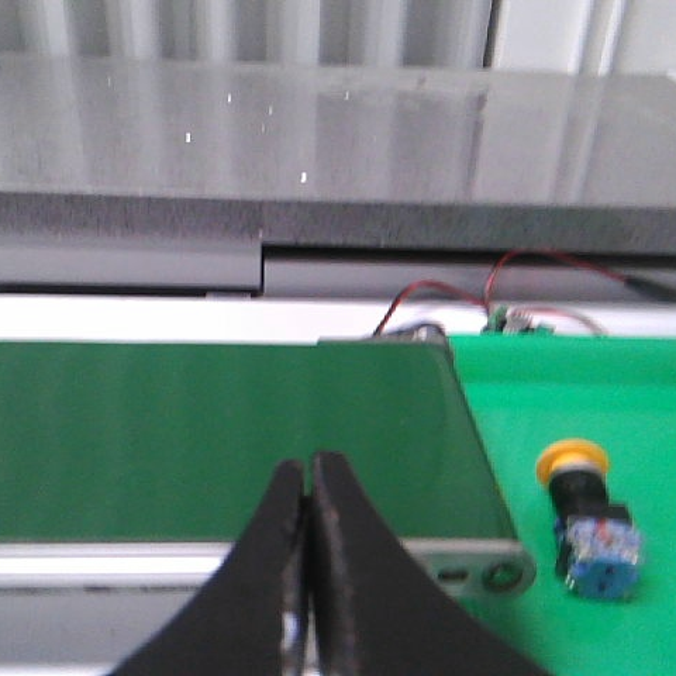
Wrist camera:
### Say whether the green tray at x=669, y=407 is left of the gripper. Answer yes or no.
no

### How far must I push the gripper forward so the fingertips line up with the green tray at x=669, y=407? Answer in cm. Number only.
32.7

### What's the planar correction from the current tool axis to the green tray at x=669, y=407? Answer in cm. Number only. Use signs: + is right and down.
(24.2, 15.0)

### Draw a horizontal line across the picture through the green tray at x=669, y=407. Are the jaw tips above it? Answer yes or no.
no

